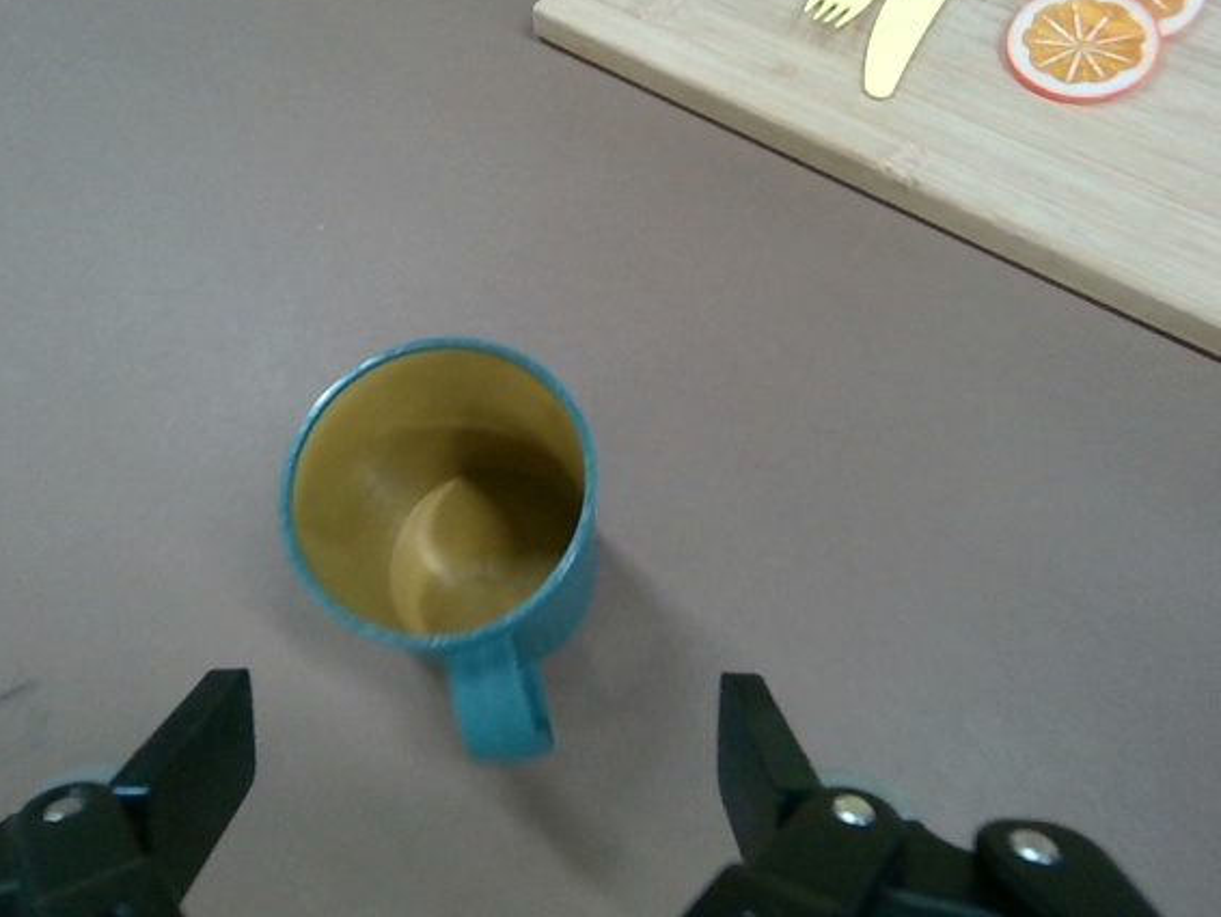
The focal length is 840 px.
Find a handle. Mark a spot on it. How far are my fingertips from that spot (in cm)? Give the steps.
Where the fingertips would meet: at (485, 724), depth ~ 16.4 cm
Handle: at (495, 685), depth ~ 20.3 cm
Ahead = object depth - fingertip depth = 20.3 - 16.4 = 3.9 cm
Right of the fingertips ~ 0.0 cm
Down from the fingertips ~ 0.5 cm
Straight-line distance = sqrt(ahead**2 + right**2 + down**2) = sqrt(3.9**2 + 0.0**2 + 0.5**2) = 3.9 cm
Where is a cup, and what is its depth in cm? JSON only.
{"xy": [441, 469], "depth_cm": 30.3}
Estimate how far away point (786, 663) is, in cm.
27.9
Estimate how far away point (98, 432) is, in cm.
34.3
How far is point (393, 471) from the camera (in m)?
0.282
